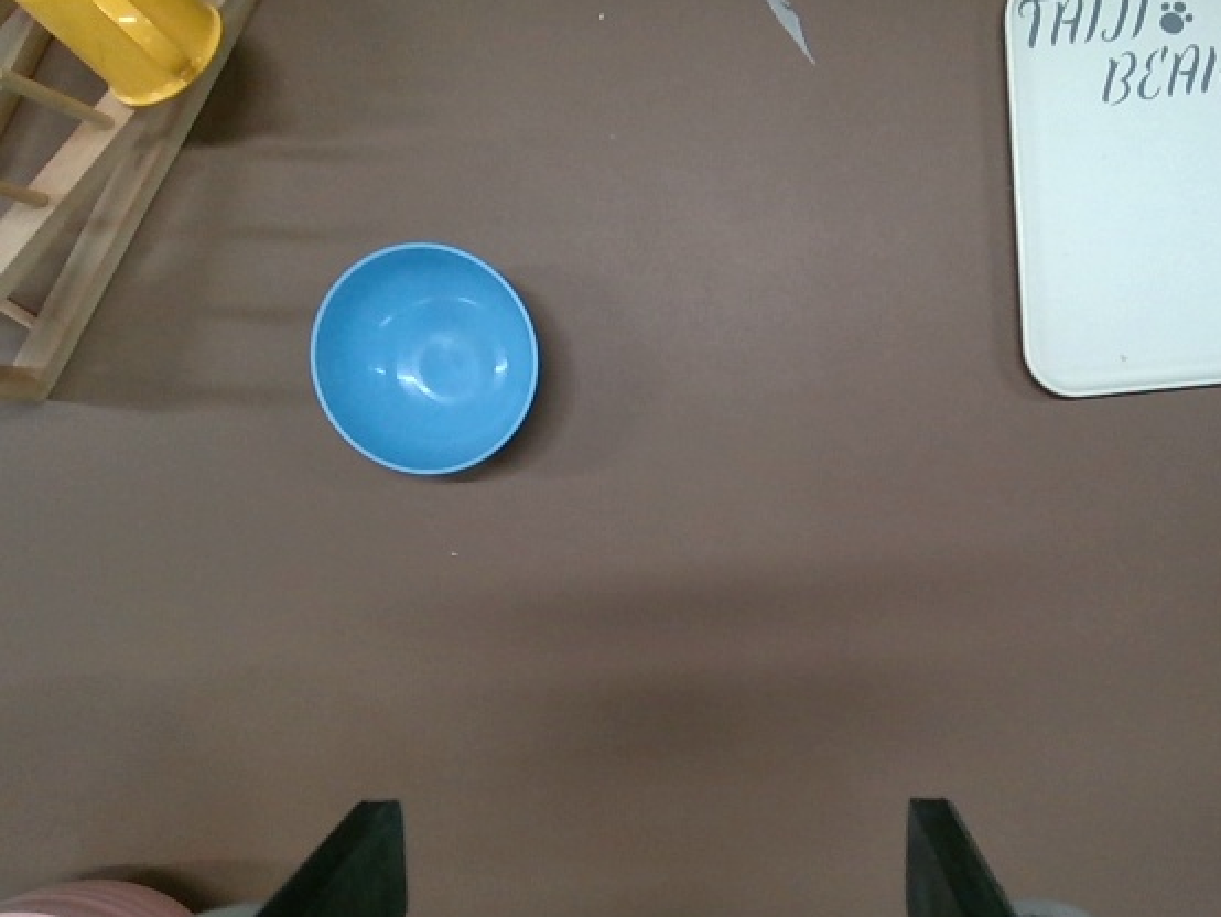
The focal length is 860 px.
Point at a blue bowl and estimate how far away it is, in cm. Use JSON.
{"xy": [424, 353], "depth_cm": 53.7}
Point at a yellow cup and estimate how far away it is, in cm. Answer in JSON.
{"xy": [120, 12], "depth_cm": 43.1}
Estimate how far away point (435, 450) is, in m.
0.531
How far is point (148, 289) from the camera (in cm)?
54.6
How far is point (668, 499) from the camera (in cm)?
55.6
